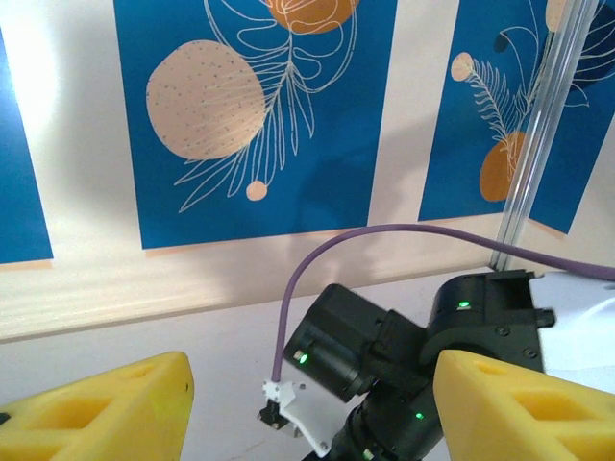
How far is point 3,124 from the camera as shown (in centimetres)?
47.8

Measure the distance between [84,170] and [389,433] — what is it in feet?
1.70

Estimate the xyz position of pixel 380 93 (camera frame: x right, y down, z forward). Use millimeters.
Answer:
(125, -235, 657)

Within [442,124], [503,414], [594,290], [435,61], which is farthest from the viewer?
[442,124]

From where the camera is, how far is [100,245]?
58.2 cm

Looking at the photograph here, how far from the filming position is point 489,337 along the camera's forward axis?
0.20 metres

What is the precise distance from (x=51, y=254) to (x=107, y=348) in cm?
16.5

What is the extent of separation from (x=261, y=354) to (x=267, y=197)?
260 millimetres

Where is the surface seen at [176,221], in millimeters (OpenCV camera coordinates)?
(-214, -12, 612)

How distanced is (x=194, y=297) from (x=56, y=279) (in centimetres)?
21.5

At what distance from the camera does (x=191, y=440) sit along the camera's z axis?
17.57 inches

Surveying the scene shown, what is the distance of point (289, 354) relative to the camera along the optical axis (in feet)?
0.87

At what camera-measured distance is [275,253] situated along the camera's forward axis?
70.7cm

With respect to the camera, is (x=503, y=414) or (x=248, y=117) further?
(x=248, y=117)

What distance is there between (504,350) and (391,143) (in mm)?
559

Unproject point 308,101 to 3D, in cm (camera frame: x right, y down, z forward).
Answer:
(0.1, -20.8, 61.5)

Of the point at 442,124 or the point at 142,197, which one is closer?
the point at 142,197

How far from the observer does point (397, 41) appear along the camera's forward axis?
2.068 feet

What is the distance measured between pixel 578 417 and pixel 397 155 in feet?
2.27

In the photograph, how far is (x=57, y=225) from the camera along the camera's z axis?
548 millimetres

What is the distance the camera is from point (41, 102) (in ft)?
1.59

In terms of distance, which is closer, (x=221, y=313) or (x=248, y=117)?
(x=248, y=117)

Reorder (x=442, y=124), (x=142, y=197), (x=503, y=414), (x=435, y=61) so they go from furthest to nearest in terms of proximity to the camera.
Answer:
1. (x=442, y=124)
2. (x=435, y=61)
3. (x=142, y=197)
4. (x=503, y=414)
